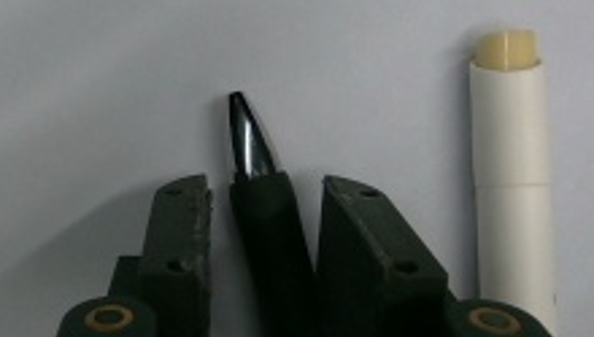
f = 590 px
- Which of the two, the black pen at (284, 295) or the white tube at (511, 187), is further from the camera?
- The white tube
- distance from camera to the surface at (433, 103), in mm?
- 120 mm
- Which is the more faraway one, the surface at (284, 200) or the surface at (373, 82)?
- The surface at (373, 82)
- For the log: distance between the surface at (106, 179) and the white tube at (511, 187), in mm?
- 74 mm
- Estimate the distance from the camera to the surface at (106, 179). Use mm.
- 107 mm
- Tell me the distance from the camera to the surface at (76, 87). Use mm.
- 108 mm
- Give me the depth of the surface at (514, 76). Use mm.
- 110 mm
